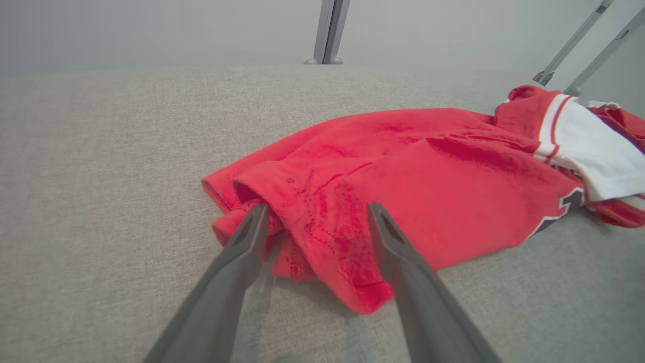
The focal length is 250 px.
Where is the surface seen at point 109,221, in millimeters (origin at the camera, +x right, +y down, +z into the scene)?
(-131, 18, 146)

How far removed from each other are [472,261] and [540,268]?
0.064m

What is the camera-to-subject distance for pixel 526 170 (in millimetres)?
189

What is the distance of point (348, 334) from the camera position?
5.34 inches

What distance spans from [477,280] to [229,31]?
0.607m

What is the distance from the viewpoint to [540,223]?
0.176 m

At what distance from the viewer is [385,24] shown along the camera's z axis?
628 mm

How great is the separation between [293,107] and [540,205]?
229 millimetres

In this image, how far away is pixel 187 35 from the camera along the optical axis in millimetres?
486

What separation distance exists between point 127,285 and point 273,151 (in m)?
0.123

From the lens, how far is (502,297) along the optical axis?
0.167 metres

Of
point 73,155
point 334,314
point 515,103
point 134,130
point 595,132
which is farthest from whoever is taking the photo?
point 515,103

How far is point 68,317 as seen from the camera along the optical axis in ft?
0.375

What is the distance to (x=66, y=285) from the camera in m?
0.122

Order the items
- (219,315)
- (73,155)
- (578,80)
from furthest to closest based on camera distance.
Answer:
(578,80)
(73,155)
(219,315)

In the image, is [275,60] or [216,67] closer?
[216,67]

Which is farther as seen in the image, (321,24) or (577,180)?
(321,24)

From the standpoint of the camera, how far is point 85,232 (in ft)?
0.458

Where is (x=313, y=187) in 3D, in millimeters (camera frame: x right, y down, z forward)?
(-5, -2, 124)

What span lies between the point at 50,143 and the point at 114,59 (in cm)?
42.5

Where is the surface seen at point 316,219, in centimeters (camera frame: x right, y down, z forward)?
(-0.3, 1.3, 11.9)

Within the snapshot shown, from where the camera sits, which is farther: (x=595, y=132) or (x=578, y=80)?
(x=578, y=80)

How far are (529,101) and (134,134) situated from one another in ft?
1.305
